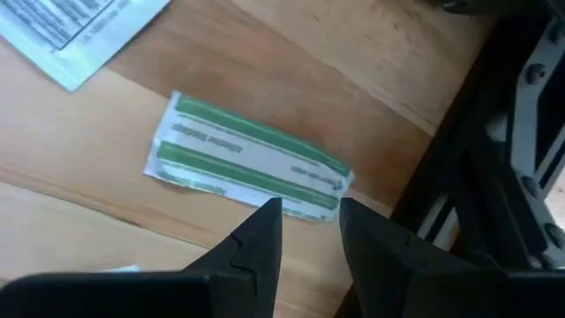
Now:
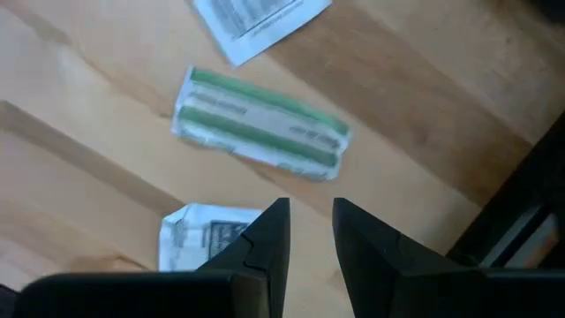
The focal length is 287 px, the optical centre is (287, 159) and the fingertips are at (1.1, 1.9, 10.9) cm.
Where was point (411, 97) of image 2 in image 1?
[301, 99]
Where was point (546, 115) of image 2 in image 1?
[440, 102]
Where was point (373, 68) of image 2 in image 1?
[251, 69]
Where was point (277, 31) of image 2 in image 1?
[119, 32]
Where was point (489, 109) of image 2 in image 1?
[385, 103]
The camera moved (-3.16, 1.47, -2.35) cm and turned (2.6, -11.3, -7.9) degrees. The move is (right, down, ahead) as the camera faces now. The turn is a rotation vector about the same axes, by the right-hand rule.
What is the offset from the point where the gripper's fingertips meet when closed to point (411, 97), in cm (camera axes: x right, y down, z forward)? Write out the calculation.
In image 1: (301, 99)
Lens distortion: small
With the camera's turn undone = (301, 99) rotated by (-2.6, 11.3, 7.9) degrees = (366, 117)
Shift in x = 366 - 411 = -45 px
Pixels from centre = 366 - 287 = 79 px
Depth = (focal length · move right - pixels from centre · move ahead) / shift = (287 · (-3.16) - 79 · (-2.35)) / (-45) = (-906.92 - (-185.65)) / (-45) = -721.27 / (-45) = 16.0 cm
Right of the camera = (x - centre x) · depth / focal length = (411 - 287) · 16.0 / 287 = 6.9 cm
Down from the camera = (y - centre y) · depth / focal length = (97 - 159) · 16.0 / 287 = -3.5 cm
Offset = (right, down, depth) - fingertips = (6.9, -3.5, 16.0) - (1.1, 1.9, 10.9) = (5.8, -5.4, 5.1) cm
Is that point where the fingertips would close? no
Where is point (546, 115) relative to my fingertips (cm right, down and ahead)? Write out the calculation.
In image 1: (440, 102)
Lens distortion: small
With the camera's turn undone = (440, 102) rotated by (-2.6, 11.3, 7.9) degrees = (528, 137)
Shift in y = 137 - 115 = 22 px
Pixels from centre = 137 - 159 = -22 px
Depth = (focal length · move down - pixels from centre · move ahead) / shift = (287 · 1.47 - (-22) · (-2.35)) / 22 = (421.89 - 51.7) / 22 = 370.19 / 22 = 16.8 cm
Right of the camera ≈ 15.4 cm
Down from the camera ≈ -2.6 cm
Offset = (right, down, depth) - fingertips = (15.4, -2.6, 16.8) - (1.1, 1.9, 10.9) = (14.3, -4.5, 5.9) cm
Is that point where the fingertips would close? no
